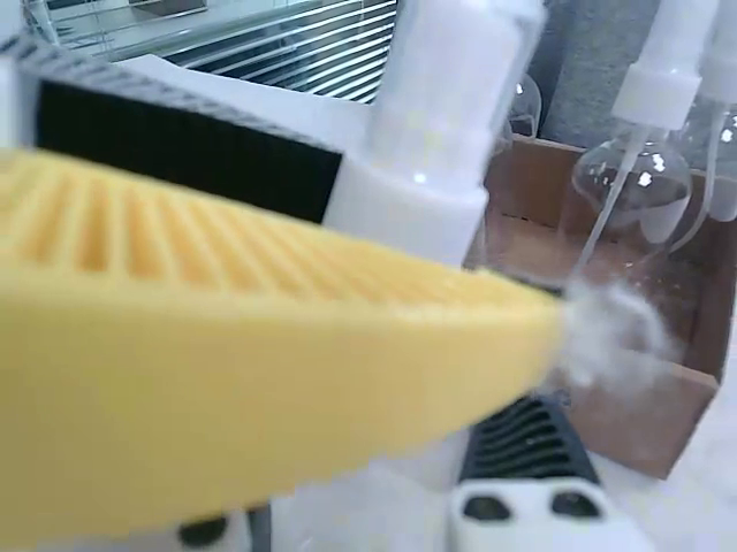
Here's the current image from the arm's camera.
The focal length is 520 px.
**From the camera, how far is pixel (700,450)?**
0.216 m

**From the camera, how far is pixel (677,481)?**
0.204 m

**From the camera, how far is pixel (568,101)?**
0.412 m

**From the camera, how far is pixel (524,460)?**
0.089 m

